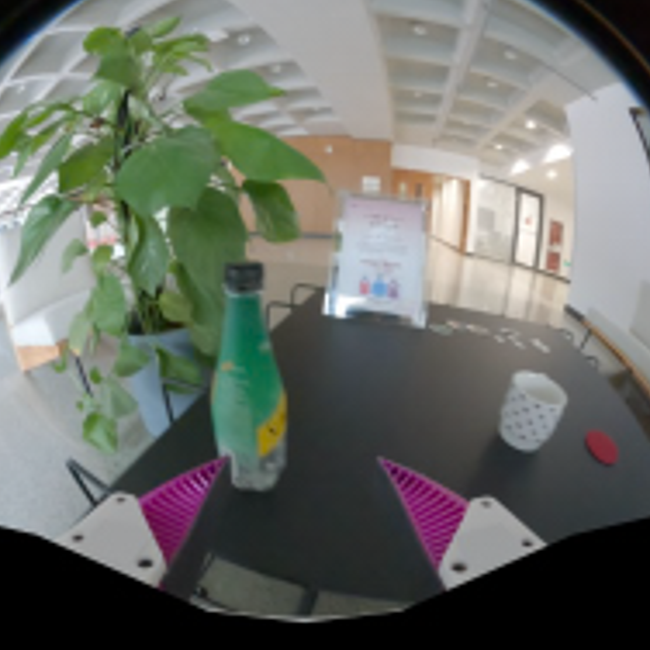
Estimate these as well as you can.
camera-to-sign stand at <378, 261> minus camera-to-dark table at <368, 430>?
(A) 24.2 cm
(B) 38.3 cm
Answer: (B) 38.3 cm
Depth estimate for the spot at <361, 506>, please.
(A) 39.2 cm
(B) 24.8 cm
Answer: (B) 24.8 cm
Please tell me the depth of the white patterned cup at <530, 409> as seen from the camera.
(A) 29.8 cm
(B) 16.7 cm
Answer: (A) 29.8 cm
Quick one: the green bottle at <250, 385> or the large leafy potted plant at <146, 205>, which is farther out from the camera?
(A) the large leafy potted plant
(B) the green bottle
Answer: (A) the large leafy potted plant
